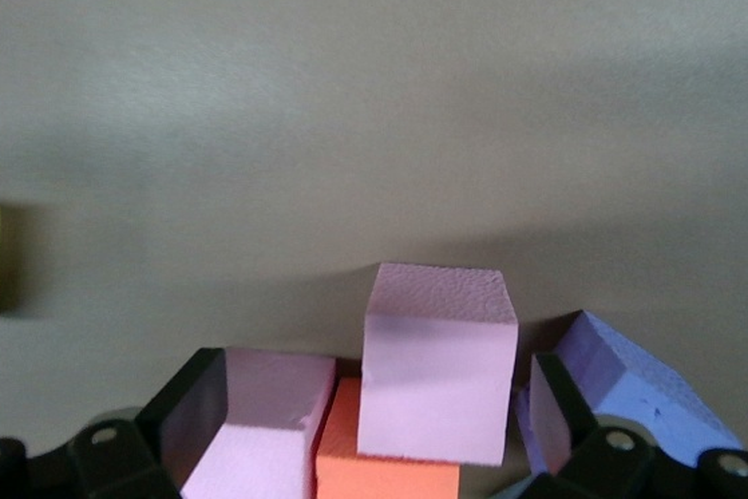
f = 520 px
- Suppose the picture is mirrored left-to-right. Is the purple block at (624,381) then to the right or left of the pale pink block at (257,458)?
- Left
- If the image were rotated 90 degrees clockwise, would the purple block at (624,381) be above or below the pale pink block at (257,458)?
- Below
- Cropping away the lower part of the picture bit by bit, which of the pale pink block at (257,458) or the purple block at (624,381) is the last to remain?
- The purple block
